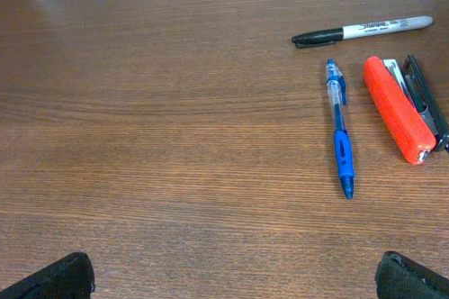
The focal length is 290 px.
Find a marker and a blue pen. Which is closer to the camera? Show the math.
Marker: pixel (324, 37), depth ≈ 29.5 cm
Blue pen: pixel (336, 81), depth ≈ 25.9 cm
Comparison: 25.9 < 29.5
Closer to the camera: blue pen
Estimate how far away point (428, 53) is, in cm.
27.3
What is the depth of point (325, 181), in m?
0.220
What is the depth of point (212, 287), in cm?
19.2
